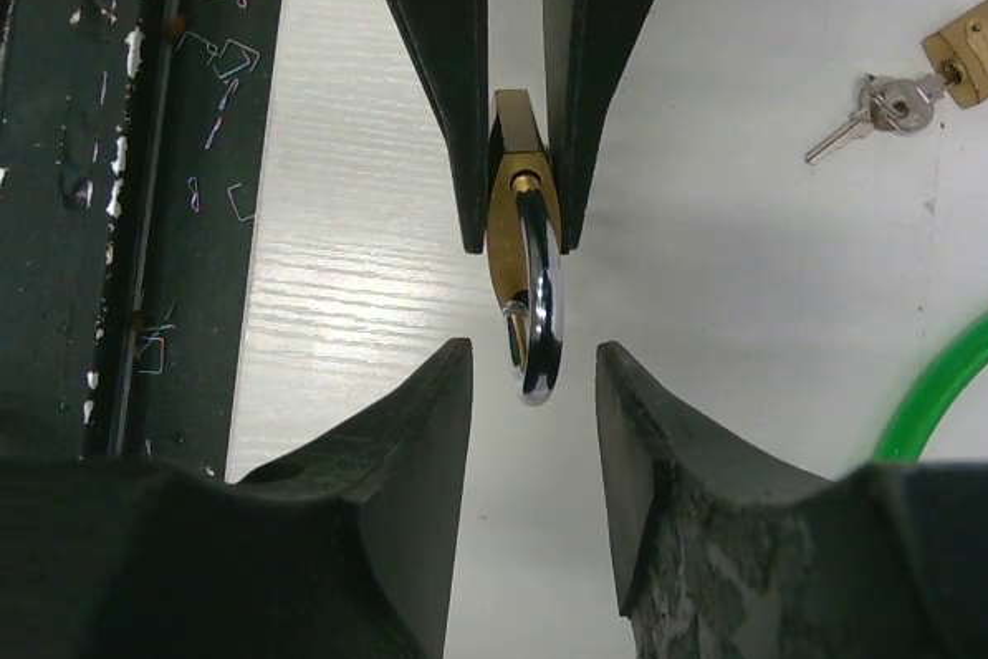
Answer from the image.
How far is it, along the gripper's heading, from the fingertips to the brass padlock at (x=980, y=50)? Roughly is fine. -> 12 cm
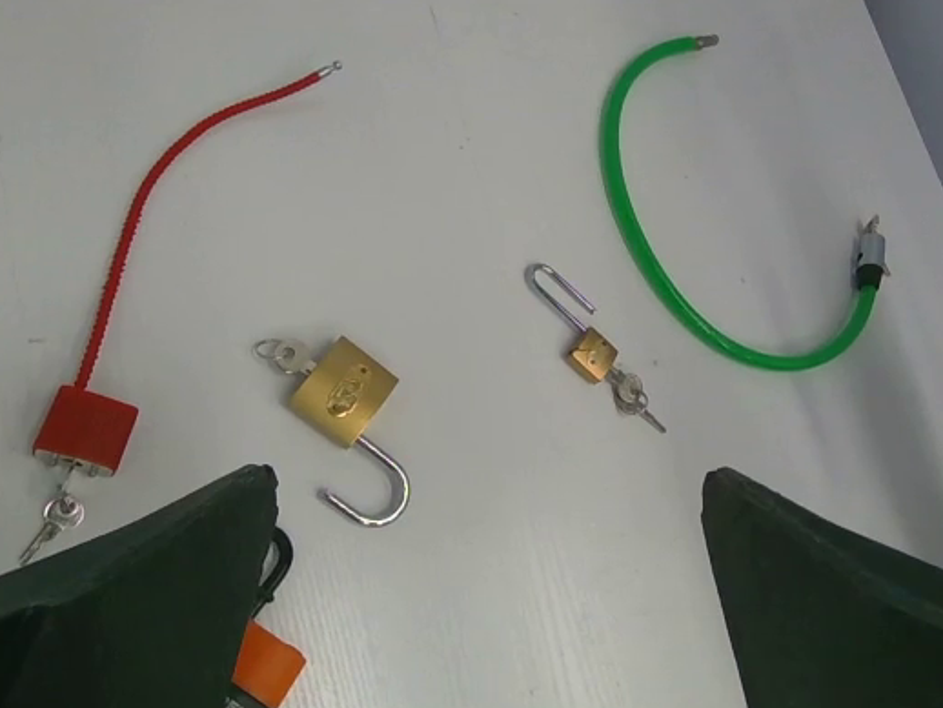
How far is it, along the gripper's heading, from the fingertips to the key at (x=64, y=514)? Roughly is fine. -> 7 cm
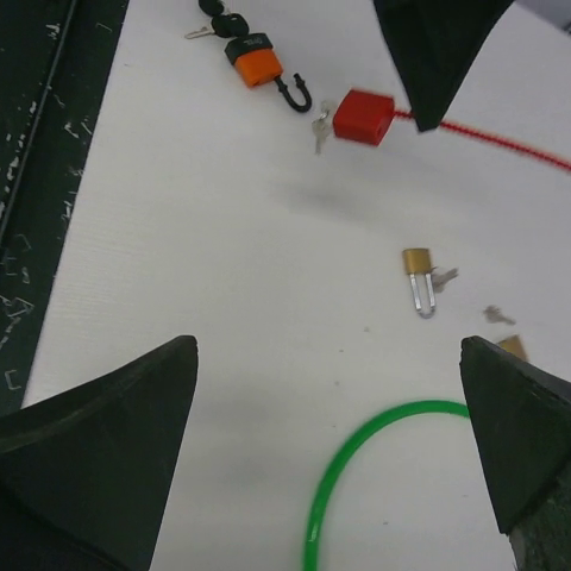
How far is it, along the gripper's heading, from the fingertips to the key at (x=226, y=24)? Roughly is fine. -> 40 cm
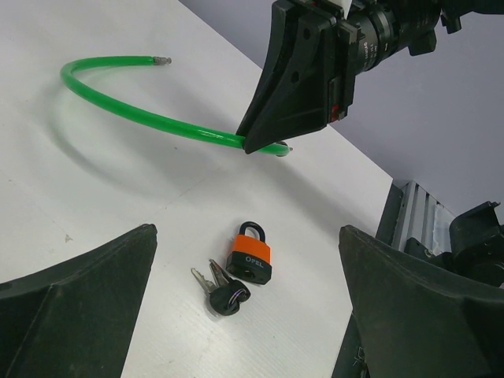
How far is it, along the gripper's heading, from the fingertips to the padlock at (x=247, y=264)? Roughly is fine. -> 6 cm
